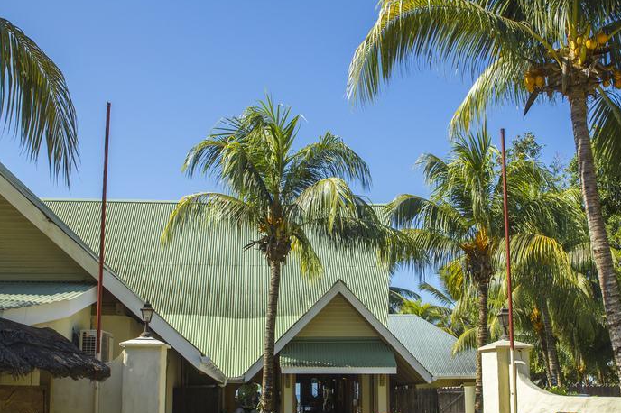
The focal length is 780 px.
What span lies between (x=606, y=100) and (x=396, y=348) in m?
11.2

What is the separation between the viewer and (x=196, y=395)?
1999 centimetres

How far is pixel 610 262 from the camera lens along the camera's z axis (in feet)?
33.1

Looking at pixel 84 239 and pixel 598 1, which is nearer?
pixel 598 1

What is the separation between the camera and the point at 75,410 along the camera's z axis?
32.4 feet

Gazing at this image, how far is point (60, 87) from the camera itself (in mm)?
9168

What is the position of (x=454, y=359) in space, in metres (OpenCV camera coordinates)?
(6.32, 6.71, 33.50)

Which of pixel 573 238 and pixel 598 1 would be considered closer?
pixel 598 1

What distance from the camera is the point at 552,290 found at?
2160cm

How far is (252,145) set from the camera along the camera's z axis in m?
19.9

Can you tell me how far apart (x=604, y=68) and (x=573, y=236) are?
1236 centimetres

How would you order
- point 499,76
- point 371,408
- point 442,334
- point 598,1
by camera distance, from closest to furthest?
point 598,1 < point 499,76 < point 371,408 < point 442,334

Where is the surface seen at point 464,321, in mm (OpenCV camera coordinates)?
(8672, 6482, 43120)

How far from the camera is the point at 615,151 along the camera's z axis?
12592mm

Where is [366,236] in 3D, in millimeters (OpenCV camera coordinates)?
(1458, 787, 19981)

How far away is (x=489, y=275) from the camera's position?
20.9 m

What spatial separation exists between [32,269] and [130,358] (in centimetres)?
347

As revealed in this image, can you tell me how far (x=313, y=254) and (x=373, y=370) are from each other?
3.54 m

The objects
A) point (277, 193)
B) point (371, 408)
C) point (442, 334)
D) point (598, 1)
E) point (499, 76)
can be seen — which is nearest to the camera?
point (598, 1)

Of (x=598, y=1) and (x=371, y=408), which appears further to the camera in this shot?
(x=371, y=408)

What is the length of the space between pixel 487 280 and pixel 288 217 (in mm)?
5771

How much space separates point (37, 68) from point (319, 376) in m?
20.2

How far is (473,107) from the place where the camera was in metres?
13.4
